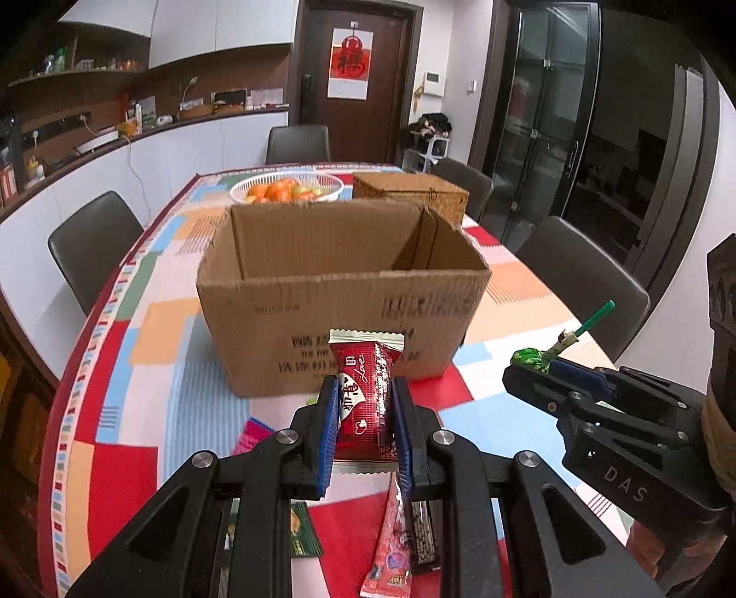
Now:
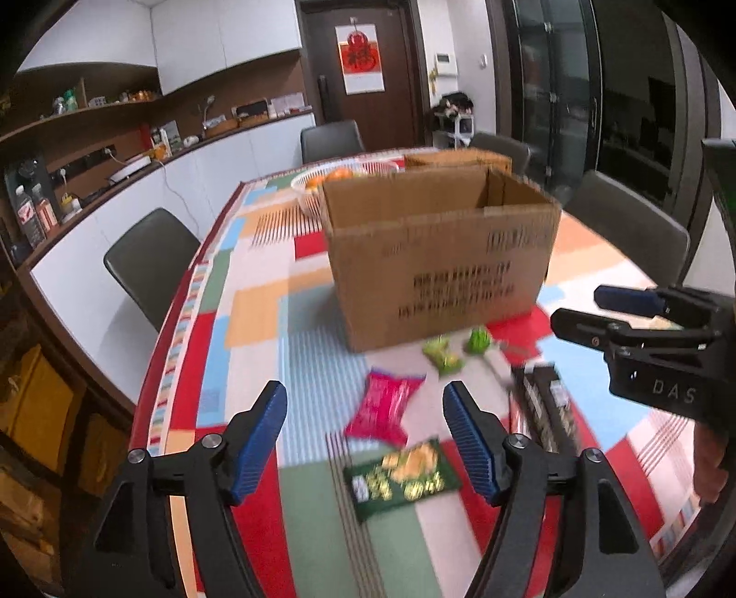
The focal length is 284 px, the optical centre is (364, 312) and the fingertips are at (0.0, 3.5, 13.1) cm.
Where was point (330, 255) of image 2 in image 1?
[201, 301]
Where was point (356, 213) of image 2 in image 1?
[265, 245]
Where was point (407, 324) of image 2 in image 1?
[290, 379]
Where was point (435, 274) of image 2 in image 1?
[317, 335]
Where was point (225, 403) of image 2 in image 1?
[120, 423]
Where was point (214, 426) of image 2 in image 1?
[110, 444]
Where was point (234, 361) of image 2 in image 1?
[134, 381]
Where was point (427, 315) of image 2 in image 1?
[312, 373]
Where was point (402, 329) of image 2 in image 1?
[285, 382]
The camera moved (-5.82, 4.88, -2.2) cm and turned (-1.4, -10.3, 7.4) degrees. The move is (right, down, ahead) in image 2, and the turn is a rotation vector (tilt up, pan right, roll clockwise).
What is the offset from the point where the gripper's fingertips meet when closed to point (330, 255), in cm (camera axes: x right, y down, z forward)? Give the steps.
In image 1: (201, 301)
Lens distortion: too large to triangulate
Depth ≈ 22.6 cm
Right of the camera = (x - centre x) * depth / focal length = (330 - 364) * 22.6 / 284 = -2.7 cm
Down from the camera = (y - centre y) * depth / focal length = (255 - 312) * 22.6 / 284 = -4.5 cm
From the fingertips = (right, down, depth) - fingertips = (-2.7, -4.5, 22.6) - (0.0, 3.5, 13.1) = (-2.7, -8.0, 9.5) cm
Between the fingers? no
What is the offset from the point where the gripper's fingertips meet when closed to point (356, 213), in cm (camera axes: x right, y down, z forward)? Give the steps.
In image 1: (265, 245)
Lens distortion: too large to triangulate
Depth ≈ 34.2 cm
Right of the camera ≈ -1.0 cm
Down from the camera ≈ -12.6 cm
From the fingertips = (right, down, depth) - fingertips = (-1.0, -12.6, 34.2) - (0.0, 3.5, 13.1) = (-1.0, -16.1, 21.1) cm
Between the fingers? no
